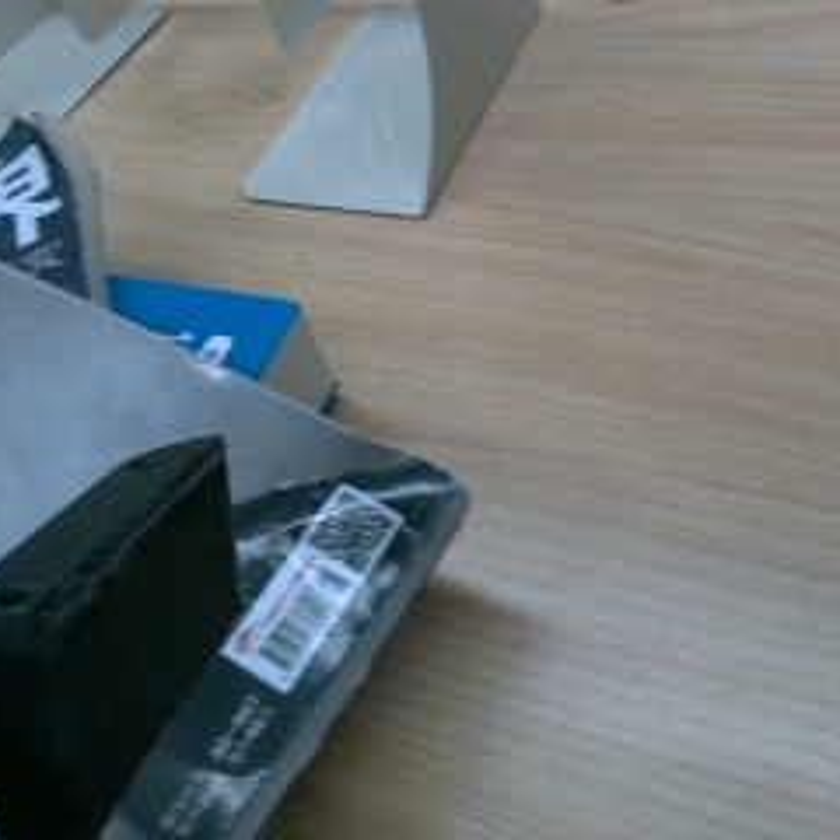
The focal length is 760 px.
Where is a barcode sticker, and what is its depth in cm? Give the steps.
Location: (271, 645)
Endpoints: (252, 675), (373, 503)
Apparent size = √((373 − 252)² + (675 − 503)²) = 210 px
True size ≈ 3.8 cm
Distance = focal length × true size / apparent size = 760 × 3.8 / 210 = 13.8 cm
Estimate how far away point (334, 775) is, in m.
0.176
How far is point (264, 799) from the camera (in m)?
0.128
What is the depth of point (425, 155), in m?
0.292
